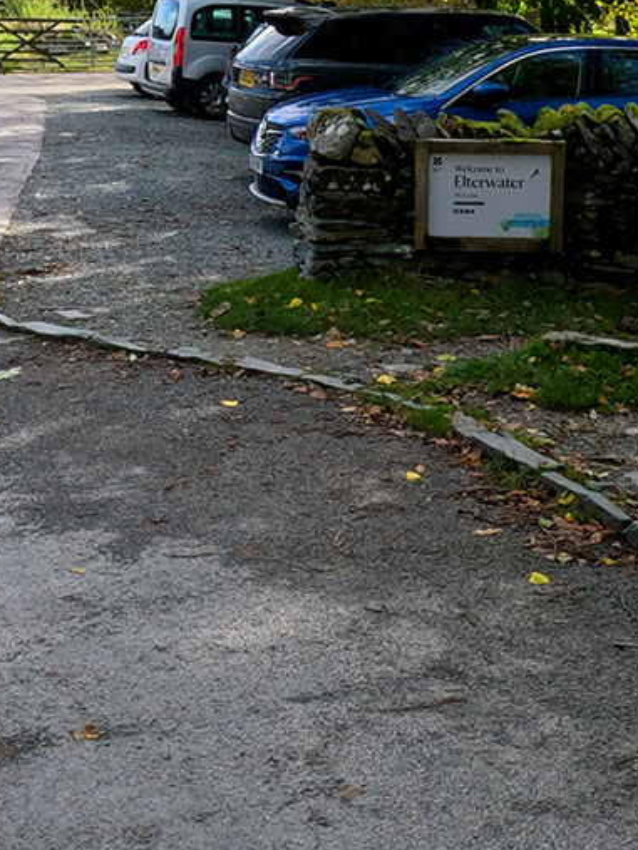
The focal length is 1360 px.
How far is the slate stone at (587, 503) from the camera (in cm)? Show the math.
Opposite edges: (547, 471), (627, 526)
Actual size ≈ 40.7 cm
Size in pixels = √((627 − 547)² + (526 − 471)²) = 97 px
Distance from the camera = focal length × actual size / size in pixels = 1360 × 40.7 / 97 = 570.6 cm
